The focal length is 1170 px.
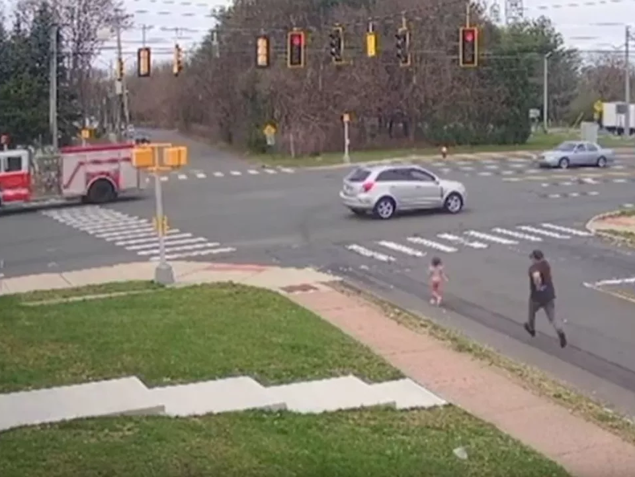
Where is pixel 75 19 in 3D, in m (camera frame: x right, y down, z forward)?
(-15.83, -14.32, 77.00)

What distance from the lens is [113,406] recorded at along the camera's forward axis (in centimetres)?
1178

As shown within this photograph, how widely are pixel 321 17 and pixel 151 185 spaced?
31.8 m

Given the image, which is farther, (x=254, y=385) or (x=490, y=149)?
(x=490, y=149)

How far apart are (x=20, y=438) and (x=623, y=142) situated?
7334 cm

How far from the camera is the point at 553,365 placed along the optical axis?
1604 cm

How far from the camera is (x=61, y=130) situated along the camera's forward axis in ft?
206

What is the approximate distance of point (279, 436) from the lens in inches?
422

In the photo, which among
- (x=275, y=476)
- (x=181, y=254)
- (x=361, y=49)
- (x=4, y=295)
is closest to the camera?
(x=275, y=476)

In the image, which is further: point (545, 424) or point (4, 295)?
point (4, 295)

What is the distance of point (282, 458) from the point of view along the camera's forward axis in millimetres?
9820

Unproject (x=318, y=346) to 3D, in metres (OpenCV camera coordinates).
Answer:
(0.01, 1.44, 15.59)

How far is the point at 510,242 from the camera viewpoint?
28.7 m

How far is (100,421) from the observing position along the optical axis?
1089 centimetres

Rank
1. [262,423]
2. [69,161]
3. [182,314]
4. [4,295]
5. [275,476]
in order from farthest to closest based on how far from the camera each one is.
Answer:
1. [69,161]
2. [4,295]
3. [182,314]
4. [262,423]
5. [275,476]

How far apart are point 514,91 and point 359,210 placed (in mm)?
42952

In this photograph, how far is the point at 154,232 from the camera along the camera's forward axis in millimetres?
33421

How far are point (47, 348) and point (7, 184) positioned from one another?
86.7ft

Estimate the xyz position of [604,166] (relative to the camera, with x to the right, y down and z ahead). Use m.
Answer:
(13.41, -3.36, 54.18)

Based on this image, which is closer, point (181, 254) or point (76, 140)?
point (181, 254)

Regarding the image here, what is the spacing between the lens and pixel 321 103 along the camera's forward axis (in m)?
71.0

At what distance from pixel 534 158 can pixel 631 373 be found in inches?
1888

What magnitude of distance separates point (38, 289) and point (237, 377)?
1083cm
